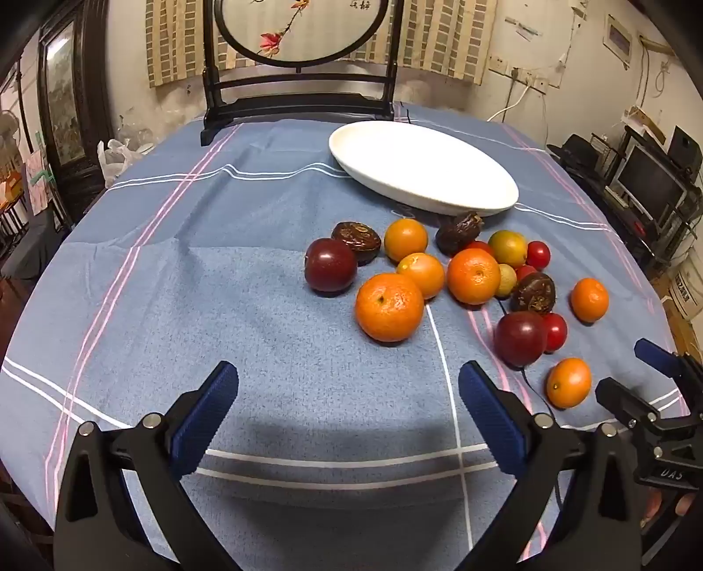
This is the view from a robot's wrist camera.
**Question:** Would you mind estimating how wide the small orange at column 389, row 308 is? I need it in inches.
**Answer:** 1.7 inches

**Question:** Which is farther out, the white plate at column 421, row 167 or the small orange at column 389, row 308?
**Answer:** the white plate

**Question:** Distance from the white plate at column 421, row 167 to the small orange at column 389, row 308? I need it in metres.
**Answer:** 0.268 metres

